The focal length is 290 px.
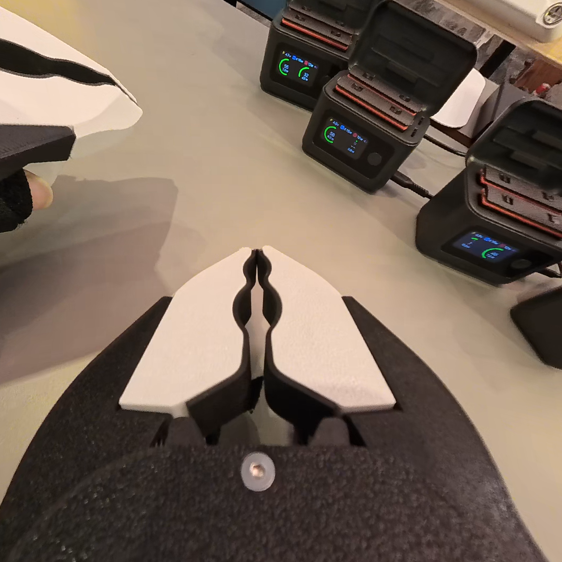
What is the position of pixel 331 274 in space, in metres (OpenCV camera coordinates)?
(0.032, -0.005, 0.192)

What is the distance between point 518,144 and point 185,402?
247 mm

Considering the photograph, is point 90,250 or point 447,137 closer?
point 90,250

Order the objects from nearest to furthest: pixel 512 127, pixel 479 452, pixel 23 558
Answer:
1. pixel 23 558
2. pixel 479 452
3. pixel 512 127

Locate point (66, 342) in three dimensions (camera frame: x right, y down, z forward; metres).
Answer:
(-0.104, 0.030, 0.132)

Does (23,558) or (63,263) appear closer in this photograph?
(23,558)

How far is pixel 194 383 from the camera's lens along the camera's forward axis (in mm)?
68

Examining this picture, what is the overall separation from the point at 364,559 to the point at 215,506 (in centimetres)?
2.2

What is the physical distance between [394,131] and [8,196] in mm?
210

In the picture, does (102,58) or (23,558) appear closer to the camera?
(23,558)

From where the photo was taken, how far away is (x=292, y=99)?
25.6 centimetres

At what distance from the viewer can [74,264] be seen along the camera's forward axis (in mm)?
147

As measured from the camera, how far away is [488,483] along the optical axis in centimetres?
5.6

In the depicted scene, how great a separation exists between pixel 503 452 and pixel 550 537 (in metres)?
0.04

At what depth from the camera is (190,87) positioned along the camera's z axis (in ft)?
0.77

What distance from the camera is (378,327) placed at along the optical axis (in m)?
0.09

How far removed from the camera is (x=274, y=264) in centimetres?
11.2

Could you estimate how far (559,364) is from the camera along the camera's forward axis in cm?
20.0

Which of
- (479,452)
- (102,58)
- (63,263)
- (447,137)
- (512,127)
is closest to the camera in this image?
(479,452)

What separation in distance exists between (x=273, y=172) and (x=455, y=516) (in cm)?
20.9

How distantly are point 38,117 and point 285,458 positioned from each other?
12.1 centimetres

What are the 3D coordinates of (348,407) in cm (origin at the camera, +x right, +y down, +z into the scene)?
(1.4, 2.8, 6.6)

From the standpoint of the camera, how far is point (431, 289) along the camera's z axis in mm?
210
